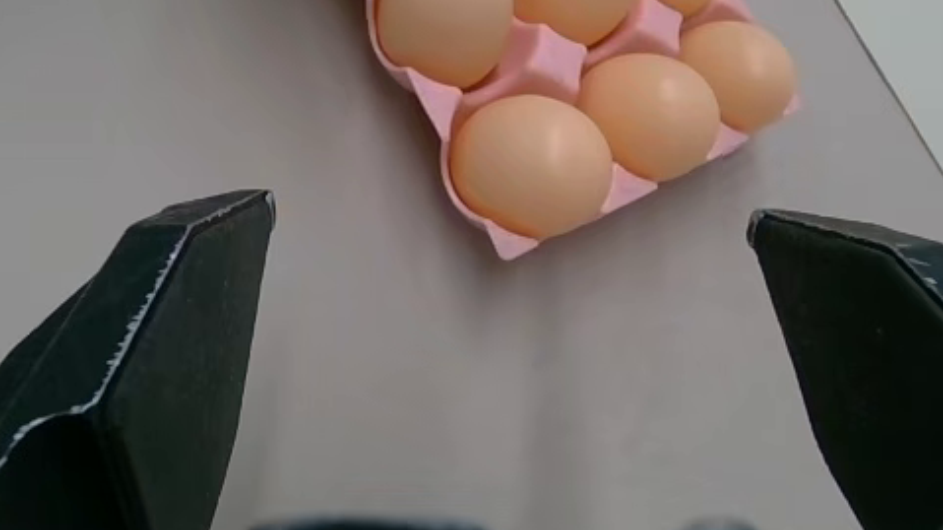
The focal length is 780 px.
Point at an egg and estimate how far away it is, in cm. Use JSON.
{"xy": [530, 158], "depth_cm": 19.7}
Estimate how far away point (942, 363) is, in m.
0.07
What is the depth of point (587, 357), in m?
0.21
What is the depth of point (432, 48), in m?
0.20
